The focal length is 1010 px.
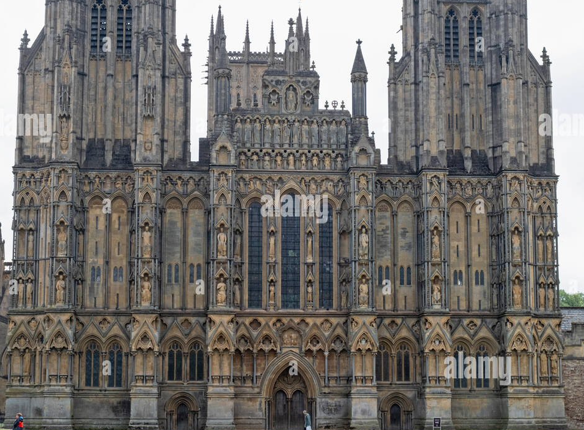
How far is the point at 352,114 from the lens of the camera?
70.5 m

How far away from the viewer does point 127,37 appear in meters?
72.1

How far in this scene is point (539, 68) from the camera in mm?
73385

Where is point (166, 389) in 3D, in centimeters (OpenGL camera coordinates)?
(-830, -1151, -6636)

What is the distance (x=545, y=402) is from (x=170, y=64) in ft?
114

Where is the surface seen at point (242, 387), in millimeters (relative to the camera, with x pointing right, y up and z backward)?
(-3288, -11383, -66348)

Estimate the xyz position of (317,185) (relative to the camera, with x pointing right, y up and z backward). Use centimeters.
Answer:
(176, 206, -6949)

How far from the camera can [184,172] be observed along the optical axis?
226ft

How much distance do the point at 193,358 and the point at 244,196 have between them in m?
11.5

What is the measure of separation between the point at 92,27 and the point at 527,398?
130ft

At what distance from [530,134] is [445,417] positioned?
21176mm

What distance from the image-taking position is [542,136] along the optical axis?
7216 centimetres

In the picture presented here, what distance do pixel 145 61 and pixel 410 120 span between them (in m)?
19.1

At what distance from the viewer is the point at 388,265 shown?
69.4 meters

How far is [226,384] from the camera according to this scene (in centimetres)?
6517

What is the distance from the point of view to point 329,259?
6920 cm

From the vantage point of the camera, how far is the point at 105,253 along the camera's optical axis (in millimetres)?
67863

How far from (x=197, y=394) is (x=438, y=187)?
21.4 meters
